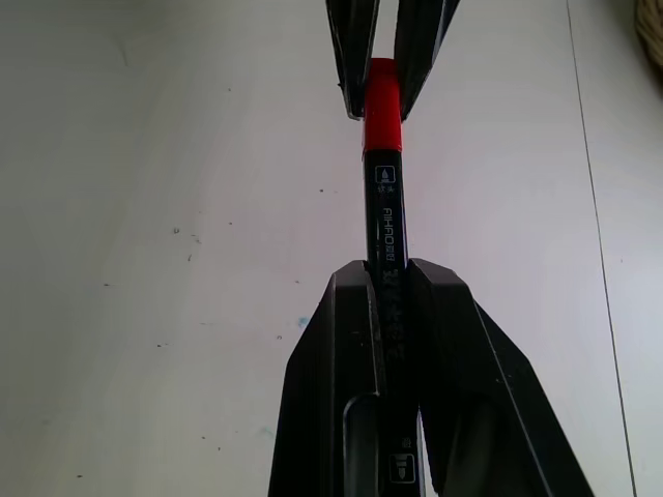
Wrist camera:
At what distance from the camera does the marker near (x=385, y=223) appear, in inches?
3.6 in, roughly.
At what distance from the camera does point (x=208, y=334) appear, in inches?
6.6 in, roughly.
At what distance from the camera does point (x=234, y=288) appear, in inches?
7.0 in, roughly.
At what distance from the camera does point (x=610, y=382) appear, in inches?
9.4 in, roughly.
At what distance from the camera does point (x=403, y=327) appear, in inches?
3.3 in, roughly.
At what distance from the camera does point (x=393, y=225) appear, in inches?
3.6 in, roughly.
